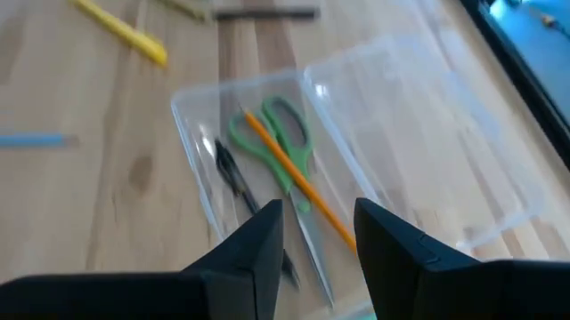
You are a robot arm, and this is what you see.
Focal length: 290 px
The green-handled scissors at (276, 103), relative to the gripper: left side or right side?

left

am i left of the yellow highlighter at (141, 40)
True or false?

False

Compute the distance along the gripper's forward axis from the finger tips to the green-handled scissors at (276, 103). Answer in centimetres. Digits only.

20.4

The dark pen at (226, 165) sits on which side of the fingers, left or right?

left

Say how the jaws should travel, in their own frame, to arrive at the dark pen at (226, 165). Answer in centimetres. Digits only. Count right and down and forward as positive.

[-6.6, 3.6, 14.1]

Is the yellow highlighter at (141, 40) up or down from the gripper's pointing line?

up

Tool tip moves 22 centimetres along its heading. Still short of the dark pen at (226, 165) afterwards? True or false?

False

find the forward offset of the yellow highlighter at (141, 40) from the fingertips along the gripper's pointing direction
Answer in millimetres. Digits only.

226

